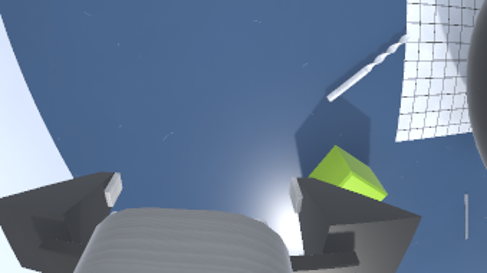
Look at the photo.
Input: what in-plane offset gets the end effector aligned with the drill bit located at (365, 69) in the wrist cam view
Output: 9.5 centimetres to the right, 3.2 centimetres up.
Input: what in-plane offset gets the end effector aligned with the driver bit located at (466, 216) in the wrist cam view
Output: 24.8 centimetres to the right, 10.9 centimetres down.
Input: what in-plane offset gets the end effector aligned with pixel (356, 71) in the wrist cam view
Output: 9.1 centimetres to the right, 3.0 centimetres up.
